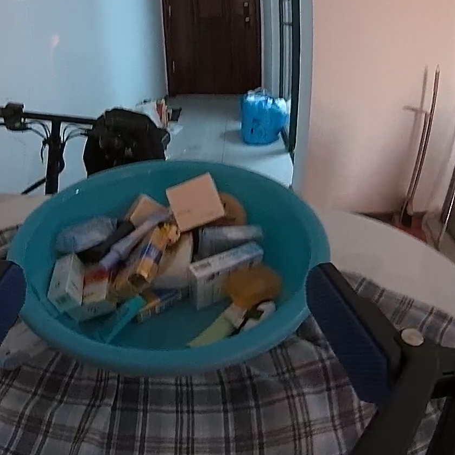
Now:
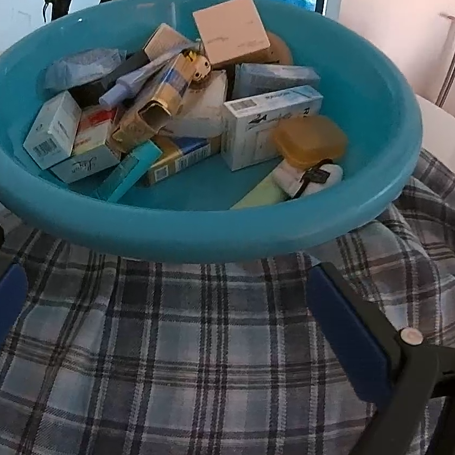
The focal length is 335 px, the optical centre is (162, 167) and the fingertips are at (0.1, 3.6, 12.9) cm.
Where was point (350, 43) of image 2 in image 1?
[288, 201]
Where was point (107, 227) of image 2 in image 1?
[109, 358]
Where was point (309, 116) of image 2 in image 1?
[253, 267]
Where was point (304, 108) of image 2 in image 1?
[249, 262]
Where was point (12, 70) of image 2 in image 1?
[31, 238]
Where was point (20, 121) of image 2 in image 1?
[40, 272]
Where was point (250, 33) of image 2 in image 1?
[209, 205]
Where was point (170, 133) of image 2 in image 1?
[151, 287]
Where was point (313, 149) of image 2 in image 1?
[253, 293]
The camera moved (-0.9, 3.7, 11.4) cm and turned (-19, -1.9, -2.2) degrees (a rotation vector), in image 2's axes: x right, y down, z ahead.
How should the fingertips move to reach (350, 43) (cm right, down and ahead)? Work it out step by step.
Match in image 1: (288, 201)
Lens distortion: too large to triangulate
Estimated depth ≈ 26.0 cm
Right of the camera ≈ 17.4 cm
Down from the camera ≈ -11.6 cm
From the fingertips = (right, down, depth) - fingertips = (17.4, -11.6, 26.0) - (0.1, 3.6, 12.9) = (17.3, -15.2, 13.1) cm
Between the fingers? no
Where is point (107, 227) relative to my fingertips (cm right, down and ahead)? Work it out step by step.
Match in image 1: (109, 358)
Lens distortion: too large to triangulate
Estimated depth ≈ 12.7 cm
Right of the camera = (x - centre x) × depth / focal length = (107 - 162) × 12.7 / 335 = -2.1 cm
Down from the camera = (y - centre y) × depth / focal length = (227 - 167) × 12.7 / 335 = 2.3 cm
From the fingertips = (right, down, depth) - fingertips = (-2.1, 2.3, 12.7) - (0.1, 3.6, 12.9) = (-2.2, -1.3, -0.2) cm
Between the fingers? maybe
